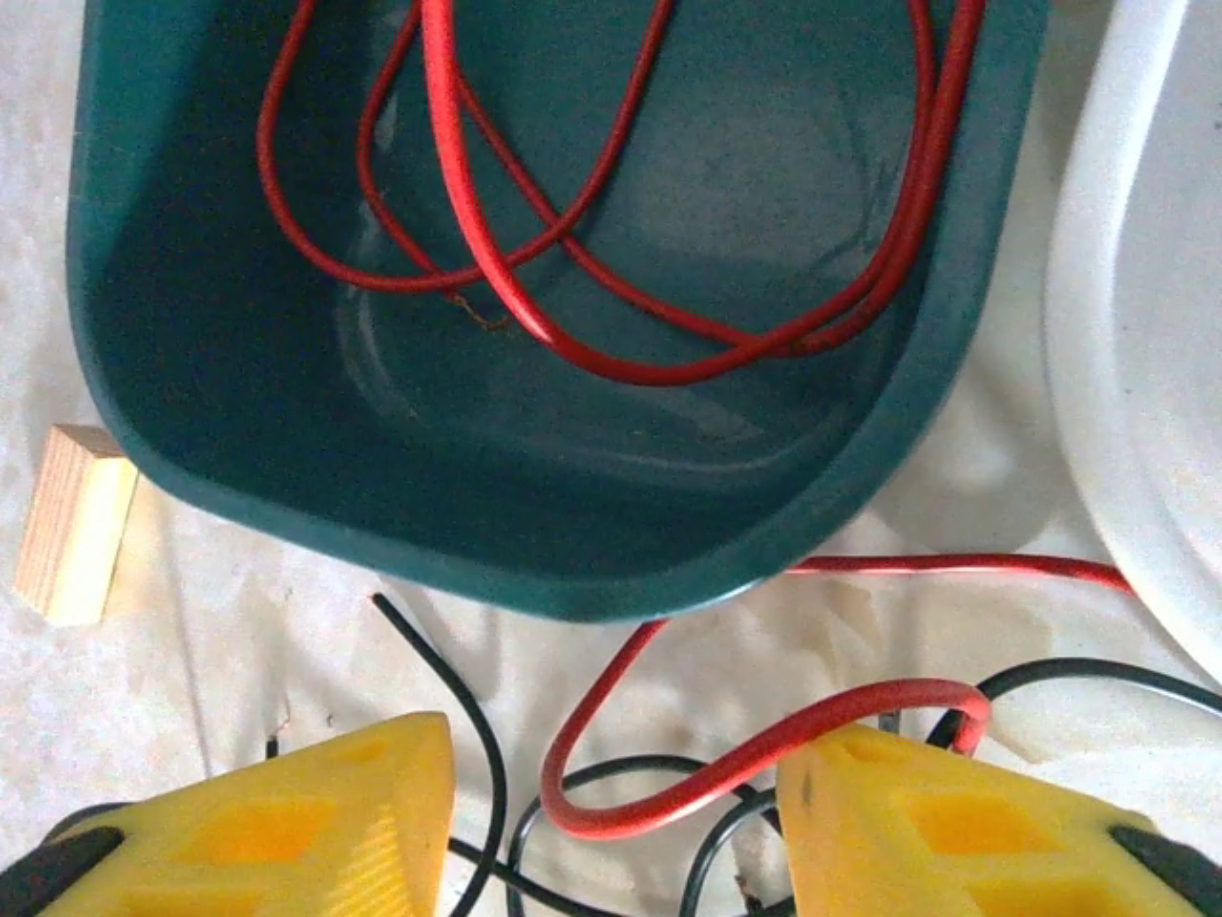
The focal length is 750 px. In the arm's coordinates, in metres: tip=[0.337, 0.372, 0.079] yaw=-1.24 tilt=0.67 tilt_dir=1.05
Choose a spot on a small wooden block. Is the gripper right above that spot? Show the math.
Small wooden block: at (73, 520)
Where the gripper would land: (766, 651)
Offset right in the picture ≈ -0.218 m
Offset up in the picture ≈ 0.025 m
Picture right, in the arm's axes = (cos(yaw), sin(yaw)) = (cos(-1.24), sin(-1.24)) = (0.325, -0.946)
Picture up, in the arm's axes = (-sin(yaw), cos(yaw)) = (0.946, 0.325)
Move = offset right · picture right + offset up · picture up = -0.218 · (0.325, -0.946) + 0.025 · (0.946, 0.325) = (-0.047, 0.214) m
Target = tip + move = (0.337, 0.372) + (-0.047, 0.214) = (0.290, 0.586) m
Distance to move = √((-0.047)² + 0.214²) = 0.219 m
Lined up (within 0.02 m)? 0.219 ≥ 0.02, so no
